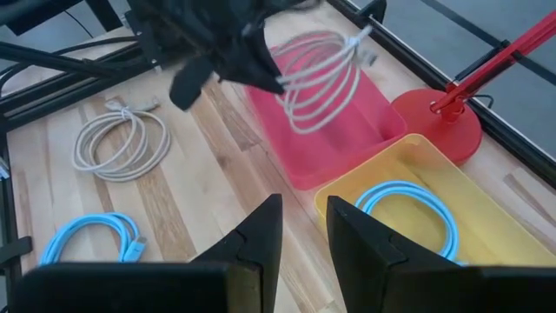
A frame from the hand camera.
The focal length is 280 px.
Moving the gripper left: does that take it away from the yellow tray at pixel [497, 243]? Yes or no?
yes
What's the sideways direction that gets the gripper clear of the pink tray at pixel [319, 155]?
left
Which way, up or down in the image, would the yellow tray at pixel [497, 243] have to slide to end up at the pink tray at pixel [319, 155]?
up
